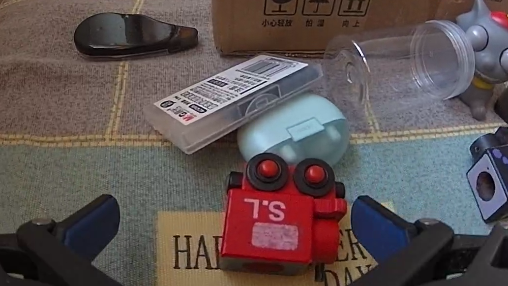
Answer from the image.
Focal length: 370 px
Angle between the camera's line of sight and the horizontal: 54 degrees
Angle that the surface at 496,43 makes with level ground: 59 degrees
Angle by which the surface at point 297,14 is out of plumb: 0 degrees
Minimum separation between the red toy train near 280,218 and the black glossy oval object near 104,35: 4 inches
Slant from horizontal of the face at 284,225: 3 degrees
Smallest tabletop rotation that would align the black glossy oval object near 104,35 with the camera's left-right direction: 0 degrees
